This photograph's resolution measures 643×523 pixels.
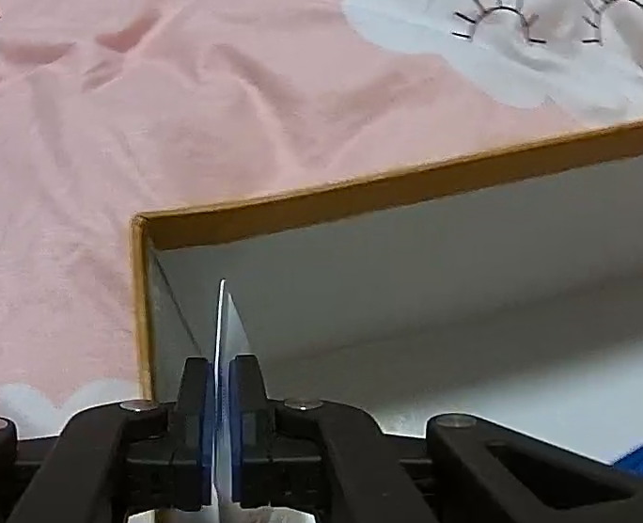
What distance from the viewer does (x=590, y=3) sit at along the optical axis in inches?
15.01

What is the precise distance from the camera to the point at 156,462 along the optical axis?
0.103 metres

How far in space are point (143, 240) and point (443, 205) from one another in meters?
0.089

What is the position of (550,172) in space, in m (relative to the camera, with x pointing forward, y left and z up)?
(0.208, -0.071, 0.026)

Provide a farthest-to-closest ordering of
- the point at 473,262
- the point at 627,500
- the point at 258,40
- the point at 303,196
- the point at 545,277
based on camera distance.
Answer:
the point at 258,40 > the point at 545,277 > the point at 473,262 > the point at 303,196 > the point at 627,500

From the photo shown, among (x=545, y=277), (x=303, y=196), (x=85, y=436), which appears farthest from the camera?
(x=545, y=277)

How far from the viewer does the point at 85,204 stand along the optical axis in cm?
28.4

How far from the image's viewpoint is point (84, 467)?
8.6cm

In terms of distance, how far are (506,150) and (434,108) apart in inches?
5.56

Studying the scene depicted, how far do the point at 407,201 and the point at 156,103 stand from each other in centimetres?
18.2

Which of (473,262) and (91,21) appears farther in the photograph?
(91,21)

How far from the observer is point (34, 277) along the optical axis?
0.259 metres

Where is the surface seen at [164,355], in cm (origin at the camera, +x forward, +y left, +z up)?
(18.2, 4.1, -2.5)

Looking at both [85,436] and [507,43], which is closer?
[85,436]

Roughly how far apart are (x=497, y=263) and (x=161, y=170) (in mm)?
149

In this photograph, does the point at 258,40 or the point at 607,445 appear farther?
the point at 258,40

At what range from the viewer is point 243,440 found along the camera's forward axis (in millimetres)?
112

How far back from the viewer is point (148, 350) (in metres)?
0.163

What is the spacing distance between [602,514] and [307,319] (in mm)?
187

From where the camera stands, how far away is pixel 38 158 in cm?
30.4

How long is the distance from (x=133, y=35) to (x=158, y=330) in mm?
257

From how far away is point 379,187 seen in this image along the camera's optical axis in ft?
0.641

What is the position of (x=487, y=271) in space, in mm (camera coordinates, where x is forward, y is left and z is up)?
(255, -61, -4)
